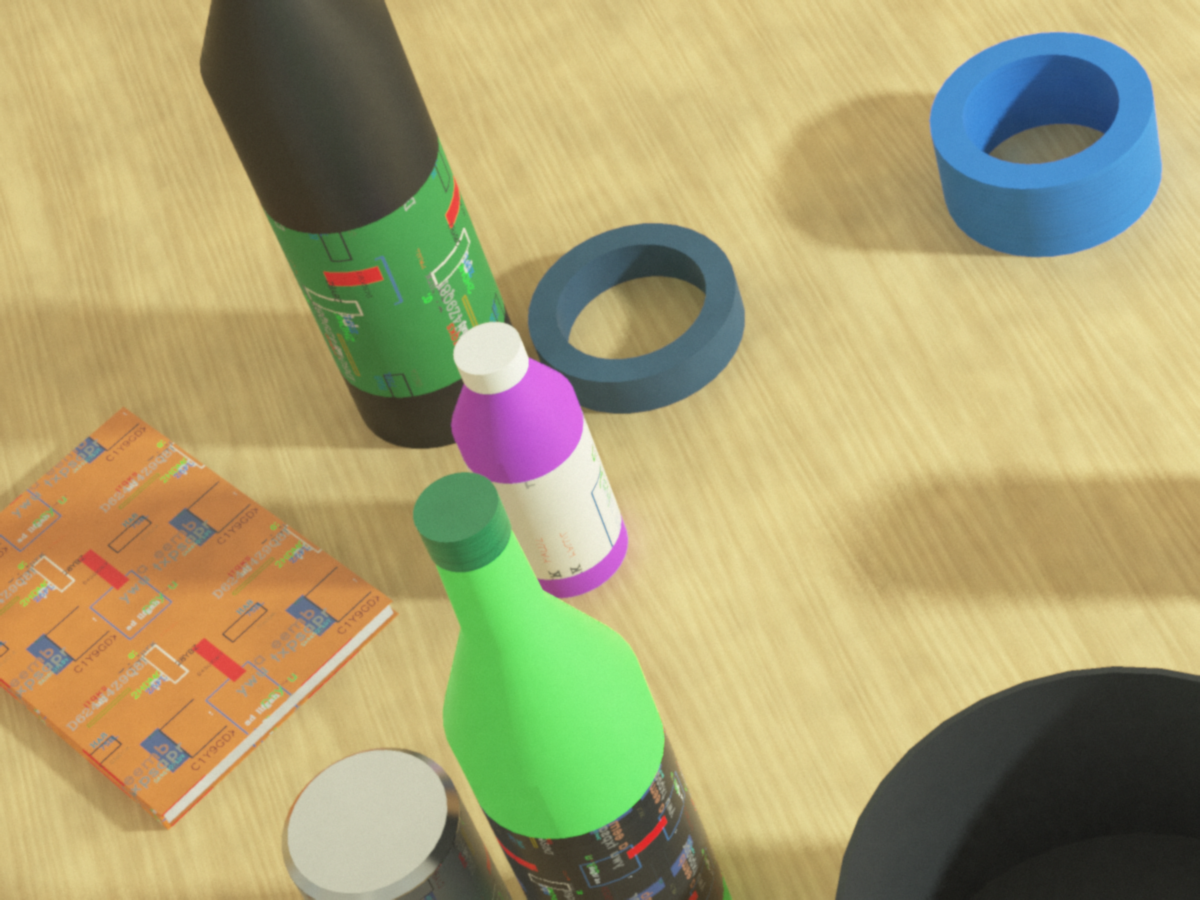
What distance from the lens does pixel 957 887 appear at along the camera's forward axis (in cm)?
111.8

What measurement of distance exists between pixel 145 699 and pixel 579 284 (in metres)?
0.301

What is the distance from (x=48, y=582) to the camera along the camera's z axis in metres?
1.354

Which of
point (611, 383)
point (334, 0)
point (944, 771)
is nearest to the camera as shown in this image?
point (944, 771)

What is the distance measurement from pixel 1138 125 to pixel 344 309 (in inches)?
15.31

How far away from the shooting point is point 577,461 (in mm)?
1229

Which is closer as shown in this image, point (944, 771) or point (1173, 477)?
point (944, 771)

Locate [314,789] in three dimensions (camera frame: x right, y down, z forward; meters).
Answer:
(-0.115, 0.136, 1.110)

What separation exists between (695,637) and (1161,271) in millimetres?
292

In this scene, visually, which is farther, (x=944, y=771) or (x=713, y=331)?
(x=713, y=331)

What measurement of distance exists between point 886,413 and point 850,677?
0.151 meters

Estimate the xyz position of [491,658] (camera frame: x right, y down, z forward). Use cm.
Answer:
(-3.8, 7.3, 97.0)

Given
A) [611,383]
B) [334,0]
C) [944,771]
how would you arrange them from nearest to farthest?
[944,771]
[334,0]
[611,383]

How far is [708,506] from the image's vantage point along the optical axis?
51.13 inches

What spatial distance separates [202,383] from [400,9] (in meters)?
0.284

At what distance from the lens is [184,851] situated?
4.081ft

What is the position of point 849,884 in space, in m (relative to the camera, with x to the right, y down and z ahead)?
(0.092, 0.161, 1.023)

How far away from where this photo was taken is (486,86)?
152.8 cm

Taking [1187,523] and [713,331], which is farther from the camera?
[713,331]

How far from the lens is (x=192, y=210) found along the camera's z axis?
4.989 feet

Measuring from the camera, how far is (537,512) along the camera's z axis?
1.236 m

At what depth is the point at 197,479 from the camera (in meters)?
1.374

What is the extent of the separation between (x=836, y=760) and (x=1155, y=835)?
0.142 metres
